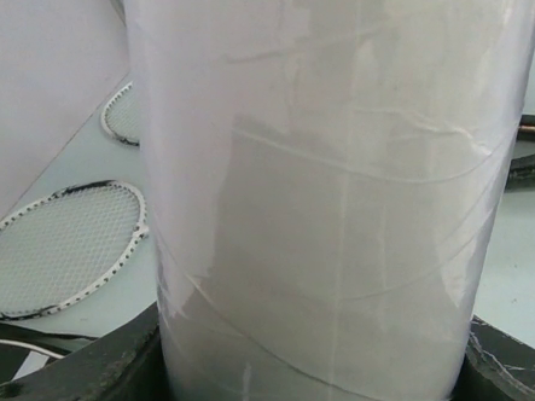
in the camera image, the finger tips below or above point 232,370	above
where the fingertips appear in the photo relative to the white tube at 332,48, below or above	below
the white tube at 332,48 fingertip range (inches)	4.0
